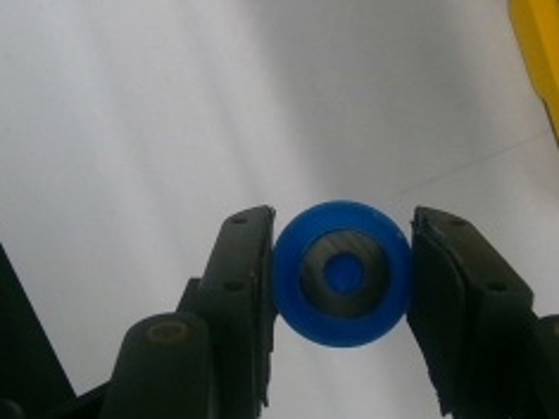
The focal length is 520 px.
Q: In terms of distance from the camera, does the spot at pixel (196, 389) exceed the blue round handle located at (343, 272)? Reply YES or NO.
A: NO
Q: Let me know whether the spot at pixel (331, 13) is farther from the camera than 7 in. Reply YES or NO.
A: YES
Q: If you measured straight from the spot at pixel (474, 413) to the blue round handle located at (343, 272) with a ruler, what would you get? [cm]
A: 3.0
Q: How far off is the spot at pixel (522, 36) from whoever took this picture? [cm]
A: 29.2
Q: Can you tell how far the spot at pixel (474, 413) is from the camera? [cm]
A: 7.6
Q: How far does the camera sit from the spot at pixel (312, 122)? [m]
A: 0.293
